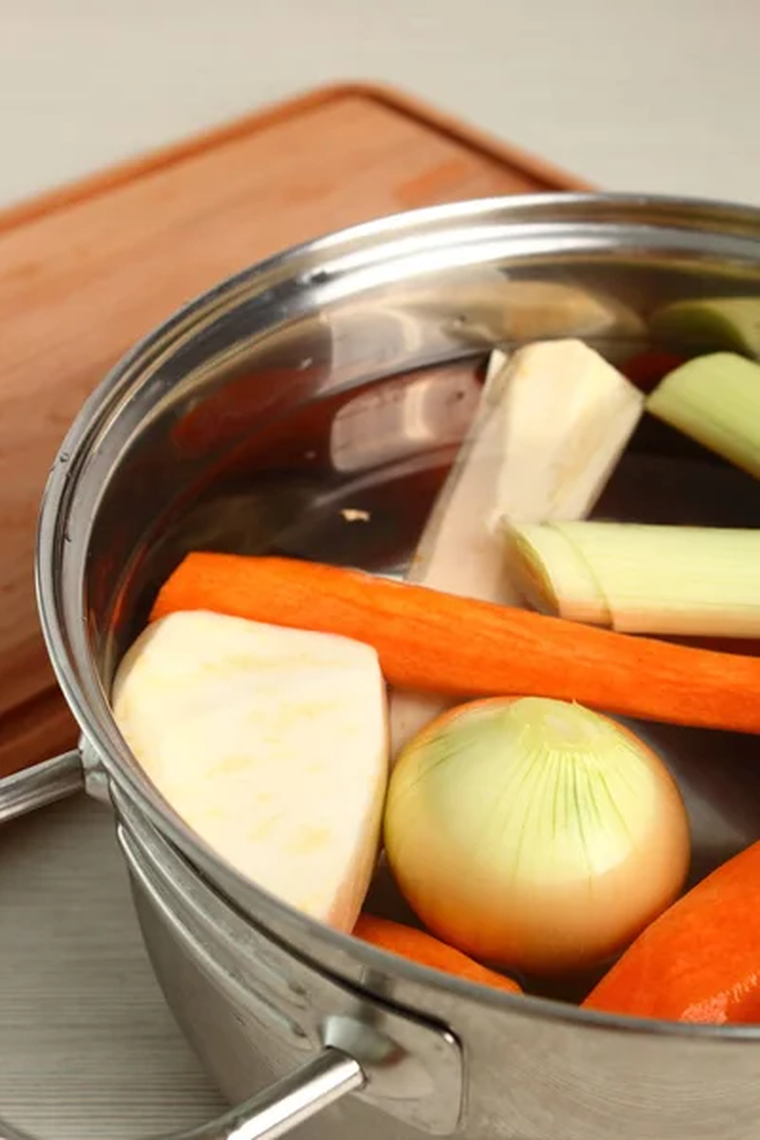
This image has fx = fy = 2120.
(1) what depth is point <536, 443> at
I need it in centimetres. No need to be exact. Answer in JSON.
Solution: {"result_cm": 63}
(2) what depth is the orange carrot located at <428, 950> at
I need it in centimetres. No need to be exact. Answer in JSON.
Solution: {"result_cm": 50}
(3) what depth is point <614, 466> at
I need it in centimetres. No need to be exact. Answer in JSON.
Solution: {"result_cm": 64}
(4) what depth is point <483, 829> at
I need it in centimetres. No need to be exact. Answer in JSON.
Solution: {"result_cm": 49}
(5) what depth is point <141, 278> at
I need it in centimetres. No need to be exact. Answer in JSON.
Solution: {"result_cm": 74}
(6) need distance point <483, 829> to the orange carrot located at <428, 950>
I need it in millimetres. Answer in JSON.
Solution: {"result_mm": 34}
